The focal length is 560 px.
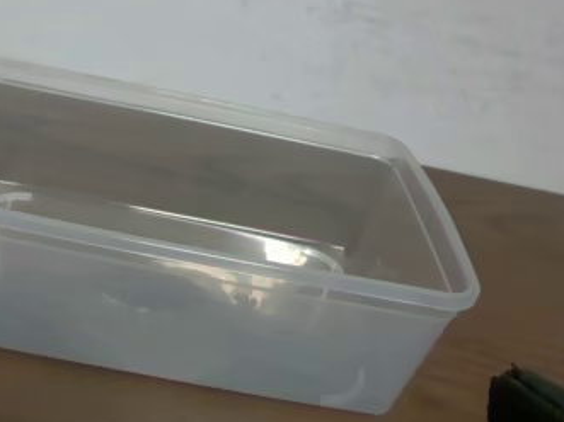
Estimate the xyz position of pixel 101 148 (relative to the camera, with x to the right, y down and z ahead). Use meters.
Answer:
(-0.138, -0.047, 0.408)

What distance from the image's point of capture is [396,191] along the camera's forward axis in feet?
1.272

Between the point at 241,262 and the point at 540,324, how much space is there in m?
0.291

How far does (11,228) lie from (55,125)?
0.595 feet

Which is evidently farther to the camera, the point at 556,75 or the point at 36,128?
the point at 556,75

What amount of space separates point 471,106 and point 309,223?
0.903 ft

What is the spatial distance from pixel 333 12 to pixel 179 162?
248 millimetres

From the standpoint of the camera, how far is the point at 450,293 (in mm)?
267

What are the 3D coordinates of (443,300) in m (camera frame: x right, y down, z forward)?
(0.073, 0.041, 0.265)

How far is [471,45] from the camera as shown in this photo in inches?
22.87

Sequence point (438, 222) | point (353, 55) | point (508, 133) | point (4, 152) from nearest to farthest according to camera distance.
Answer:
1. point (438, 222)
2. point (4, 152)
3. point (353, 55)
4. point (508, 133)

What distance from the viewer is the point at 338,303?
0.863 ft

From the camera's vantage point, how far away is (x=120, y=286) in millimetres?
257

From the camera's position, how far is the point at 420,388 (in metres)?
0.347

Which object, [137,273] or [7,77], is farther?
[7,77]

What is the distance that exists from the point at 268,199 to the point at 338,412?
0.179m

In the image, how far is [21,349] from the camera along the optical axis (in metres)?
0.287

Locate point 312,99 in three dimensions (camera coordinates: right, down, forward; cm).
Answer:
(3.1, -12.1, 60.8)

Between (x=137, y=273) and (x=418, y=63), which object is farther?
(x=418, y=63)

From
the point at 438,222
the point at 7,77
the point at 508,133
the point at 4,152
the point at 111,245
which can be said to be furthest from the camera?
the point at 508,133

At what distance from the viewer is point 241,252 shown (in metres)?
0.419

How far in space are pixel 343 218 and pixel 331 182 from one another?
3.3cm

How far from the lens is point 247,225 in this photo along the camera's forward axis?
0.449 metres
